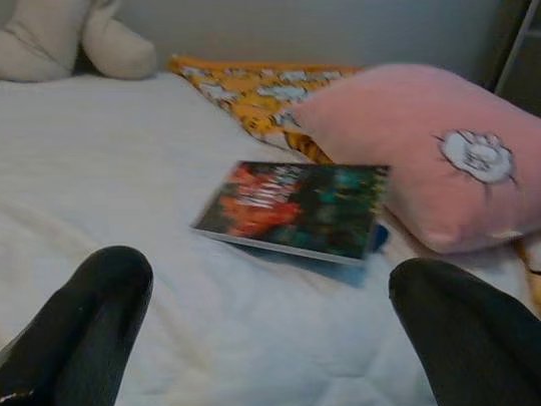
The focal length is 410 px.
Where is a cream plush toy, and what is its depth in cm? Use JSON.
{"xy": [61, 40], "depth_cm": 104.2}
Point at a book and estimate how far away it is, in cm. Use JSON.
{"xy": [296, 208], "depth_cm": 46.8}
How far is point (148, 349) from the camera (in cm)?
33.5
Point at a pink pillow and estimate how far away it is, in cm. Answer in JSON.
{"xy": [438, 151], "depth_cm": 47.0}
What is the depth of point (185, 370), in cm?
32.8
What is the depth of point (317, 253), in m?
0.42
